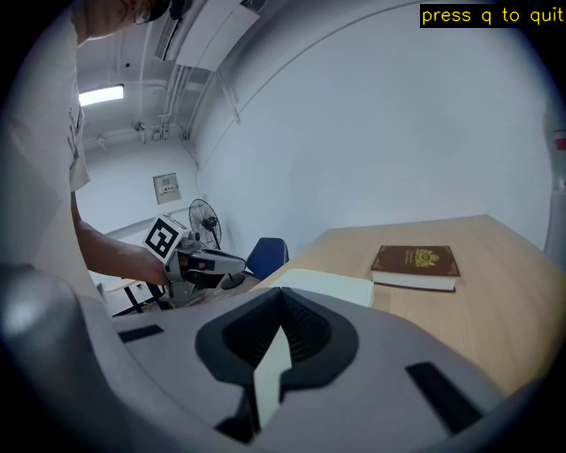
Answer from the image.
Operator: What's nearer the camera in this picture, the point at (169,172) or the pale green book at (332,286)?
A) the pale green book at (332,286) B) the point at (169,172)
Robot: A
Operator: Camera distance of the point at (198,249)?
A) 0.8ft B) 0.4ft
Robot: A
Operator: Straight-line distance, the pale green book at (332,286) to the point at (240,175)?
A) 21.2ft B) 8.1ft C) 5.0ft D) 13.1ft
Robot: C
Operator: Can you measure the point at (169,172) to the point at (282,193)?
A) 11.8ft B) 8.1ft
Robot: B
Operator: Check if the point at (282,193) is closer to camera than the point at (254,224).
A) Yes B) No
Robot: A
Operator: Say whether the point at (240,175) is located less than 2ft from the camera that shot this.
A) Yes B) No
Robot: B
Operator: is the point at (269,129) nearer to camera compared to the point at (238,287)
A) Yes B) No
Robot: A
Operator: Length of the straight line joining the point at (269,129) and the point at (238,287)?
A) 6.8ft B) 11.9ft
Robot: A
